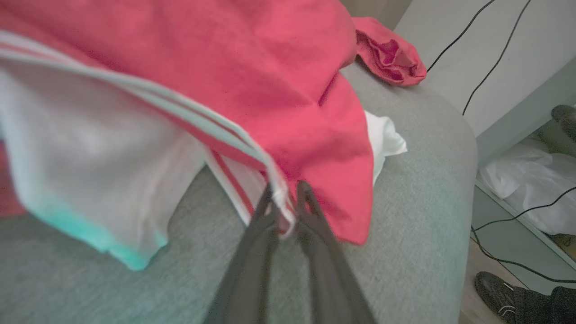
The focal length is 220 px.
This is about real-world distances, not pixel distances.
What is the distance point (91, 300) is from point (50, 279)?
0.016m

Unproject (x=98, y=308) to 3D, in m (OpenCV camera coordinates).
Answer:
(-0.066, 0.048, 0.072)

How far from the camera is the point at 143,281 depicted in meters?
0.082

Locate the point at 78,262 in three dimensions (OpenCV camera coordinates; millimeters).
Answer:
(-77, 33, 76)

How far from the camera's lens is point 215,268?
0.096 metres

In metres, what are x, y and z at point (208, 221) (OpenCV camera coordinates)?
(-0.038, 0.024, 0.104)

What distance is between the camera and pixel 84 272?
7.6cm

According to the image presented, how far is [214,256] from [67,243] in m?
0.055

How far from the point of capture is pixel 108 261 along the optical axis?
81 millimetres

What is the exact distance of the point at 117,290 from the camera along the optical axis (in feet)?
0.254

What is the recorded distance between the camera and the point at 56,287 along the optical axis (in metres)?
0.070

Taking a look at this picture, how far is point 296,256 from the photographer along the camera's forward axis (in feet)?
0.387

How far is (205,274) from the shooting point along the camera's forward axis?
94 mm

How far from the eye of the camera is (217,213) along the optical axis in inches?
4.22

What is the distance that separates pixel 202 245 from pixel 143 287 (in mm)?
26

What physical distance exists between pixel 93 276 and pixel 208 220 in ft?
0.150
